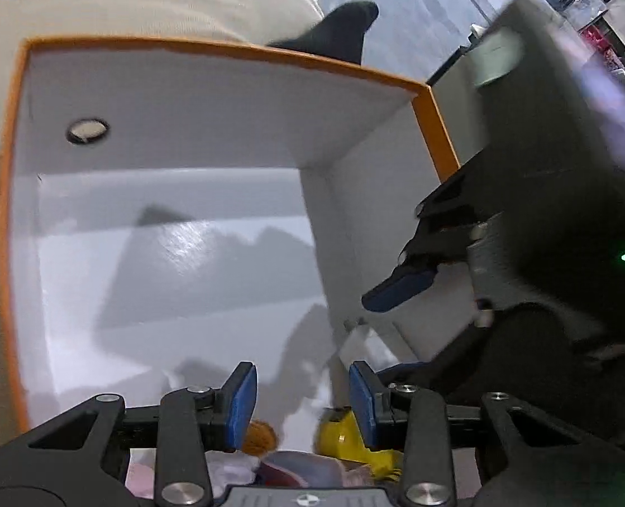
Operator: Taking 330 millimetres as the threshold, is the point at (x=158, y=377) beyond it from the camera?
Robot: no
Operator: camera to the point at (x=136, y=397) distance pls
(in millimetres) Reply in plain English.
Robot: It's 204 millimetres away.
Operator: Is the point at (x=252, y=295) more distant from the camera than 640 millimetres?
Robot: no
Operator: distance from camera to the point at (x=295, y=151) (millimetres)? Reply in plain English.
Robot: It's about 291 millimetres away.
